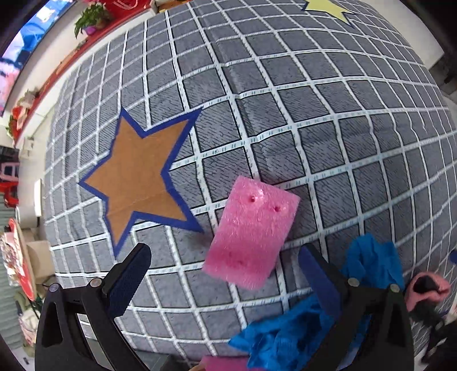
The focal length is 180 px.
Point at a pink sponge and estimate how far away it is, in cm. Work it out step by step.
Position in the image: (252, 231)
Opposite edges: (219, 222), (282, 246)
Apparent span = sqrt((282 - 219)^2 + (246 - 222)^2) = 67 px
True span ≈ 4.2 cm
Distance = focal length * true span / apparent span = 180 * 4.2 / 67 = 11.3 cm
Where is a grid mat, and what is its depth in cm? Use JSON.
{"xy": [286, 86], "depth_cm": 12.3}
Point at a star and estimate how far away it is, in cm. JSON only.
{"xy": [137, 177], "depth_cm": 14.3}
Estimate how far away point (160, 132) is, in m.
0.14
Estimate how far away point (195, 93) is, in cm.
13.7
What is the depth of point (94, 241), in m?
0.15
